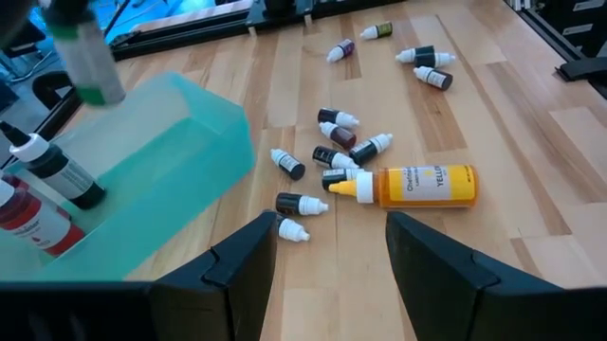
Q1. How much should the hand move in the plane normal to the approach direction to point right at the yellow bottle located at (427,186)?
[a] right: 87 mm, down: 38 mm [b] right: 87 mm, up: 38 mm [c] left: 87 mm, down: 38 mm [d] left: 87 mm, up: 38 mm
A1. [a] right: 87 mm, down: 38 mm

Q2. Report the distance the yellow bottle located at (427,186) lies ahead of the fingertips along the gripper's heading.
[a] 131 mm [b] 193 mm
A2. [a] 131 mm

